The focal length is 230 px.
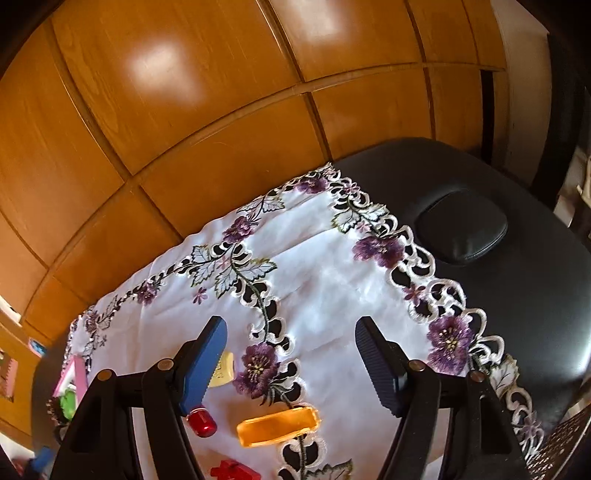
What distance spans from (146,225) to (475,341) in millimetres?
581

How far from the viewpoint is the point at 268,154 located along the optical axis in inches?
17.11

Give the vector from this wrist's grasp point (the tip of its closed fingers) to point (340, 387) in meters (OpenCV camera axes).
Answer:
(0.044, 0.079, 0.047)

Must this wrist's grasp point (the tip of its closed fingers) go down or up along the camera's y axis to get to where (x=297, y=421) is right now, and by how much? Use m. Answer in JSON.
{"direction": "down", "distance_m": 0.106}

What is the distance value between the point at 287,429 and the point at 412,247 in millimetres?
235

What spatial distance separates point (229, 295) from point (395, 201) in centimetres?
26.9

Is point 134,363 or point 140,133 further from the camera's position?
point 140,133

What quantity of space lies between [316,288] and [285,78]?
0.394 metres

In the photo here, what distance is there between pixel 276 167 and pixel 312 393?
42.5 centimetres

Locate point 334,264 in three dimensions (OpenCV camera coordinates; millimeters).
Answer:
(53, 8, 268)

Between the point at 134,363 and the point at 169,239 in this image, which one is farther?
the point at 169,239

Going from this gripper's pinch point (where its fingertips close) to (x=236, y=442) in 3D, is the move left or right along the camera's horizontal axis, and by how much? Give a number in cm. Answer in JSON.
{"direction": "left", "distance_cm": 5.4}

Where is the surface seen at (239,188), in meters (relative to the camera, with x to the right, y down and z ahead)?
(-0.109, -0.147, 0.460)

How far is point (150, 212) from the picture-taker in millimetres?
414

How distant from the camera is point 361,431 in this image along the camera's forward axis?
0.464 ft

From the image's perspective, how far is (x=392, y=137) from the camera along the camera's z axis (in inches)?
19.32

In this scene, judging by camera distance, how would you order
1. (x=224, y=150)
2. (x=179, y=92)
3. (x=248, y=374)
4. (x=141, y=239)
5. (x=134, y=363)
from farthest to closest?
1. (x=141, y=239)
2. (x=224, y=150)
3. (x=179, y=92)
4. (x=134, y=363)
5. (x=248, y=374)

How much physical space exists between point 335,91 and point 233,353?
1.674 ft

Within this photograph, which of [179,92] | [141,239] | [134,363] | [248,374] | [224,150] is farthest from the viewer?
[141,239]

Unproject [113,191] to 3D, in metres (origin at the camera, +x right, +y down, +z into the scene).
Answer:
(-0.362, -0.137, 0.348)

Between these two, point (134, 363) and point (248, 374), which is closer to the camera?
point (248, 374)

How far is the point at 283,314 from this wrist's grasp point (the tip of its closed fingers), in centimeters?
12.1

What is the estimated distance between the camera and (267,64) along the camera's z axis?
31.1cm

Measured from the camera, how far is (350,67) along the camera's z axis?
0.350m

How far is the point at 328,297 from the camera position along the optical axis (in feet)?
0.794

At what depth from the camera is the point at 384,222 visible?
283 mm

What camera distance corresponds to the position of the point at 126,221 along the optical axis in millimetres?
400
